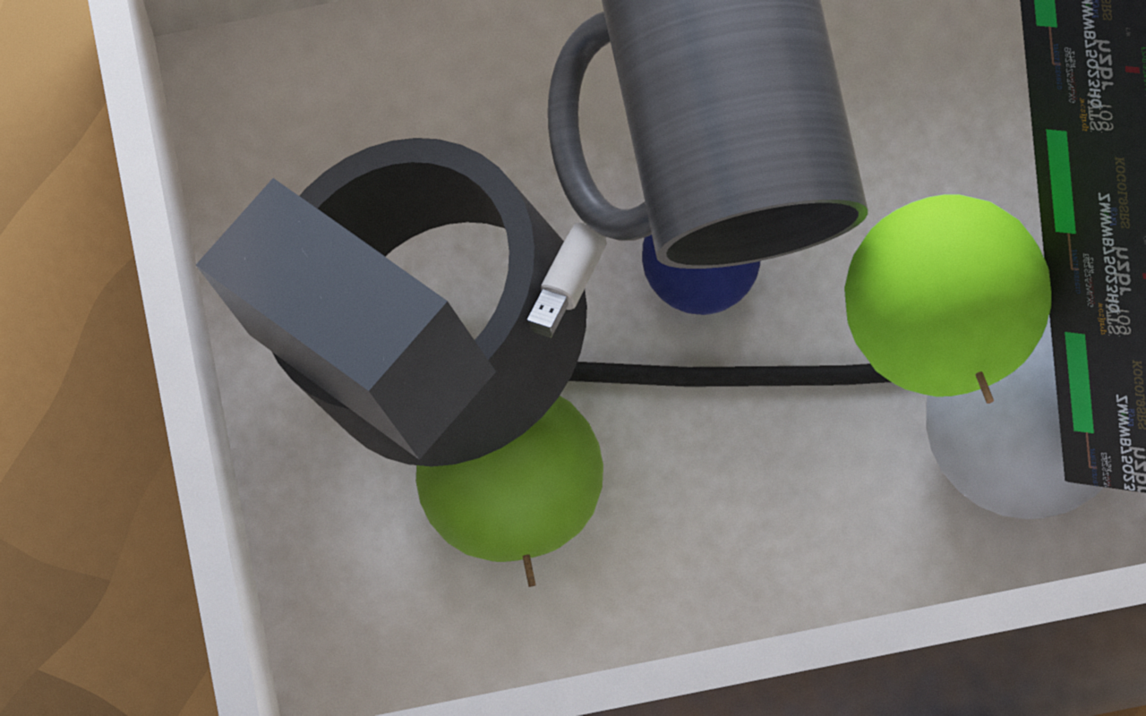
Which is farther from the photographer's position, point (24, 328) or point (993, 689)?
point (24, 328)

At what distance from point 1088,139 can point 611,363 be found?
21.1cm

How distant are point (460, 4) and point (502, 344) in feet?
0.612

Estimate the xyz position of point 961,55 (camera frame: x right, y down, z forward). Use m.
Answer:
(0.130, -0.102, 1.674)

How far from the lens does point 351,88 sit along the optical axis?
5.492ft

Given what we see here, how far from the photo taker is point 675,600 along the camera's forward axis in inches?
64.03

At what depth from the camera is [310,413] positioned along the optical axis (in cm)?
164.5

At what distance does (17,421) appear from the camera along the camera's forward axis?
5.409 ft

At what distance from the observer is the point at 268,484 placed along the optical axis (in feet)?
5.376

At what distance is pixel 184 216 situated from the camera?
64.58 inches

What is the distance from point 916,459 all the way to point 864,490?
0.020 m

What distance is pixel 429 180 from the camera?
158.4 centimetres

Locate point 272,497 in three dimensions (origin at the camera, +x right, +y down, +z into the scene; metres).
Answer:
(-0.099, 0.046, 1.638)

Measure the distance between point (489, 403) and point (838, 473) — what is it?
5.65 inches

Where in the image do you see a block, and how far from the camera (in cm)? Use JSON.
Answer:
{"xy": [346, 318], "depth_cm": 150.0}

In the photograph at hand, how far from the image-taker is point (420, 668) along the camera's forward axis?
5.321 feet

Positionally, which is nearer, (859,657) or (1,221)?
(859,657)

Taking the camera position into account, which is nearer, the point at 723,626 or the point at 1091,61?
the point at 1091,61

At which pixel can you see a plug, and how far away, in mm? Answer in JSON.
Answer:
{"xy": [567, 278], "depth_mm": 1541}
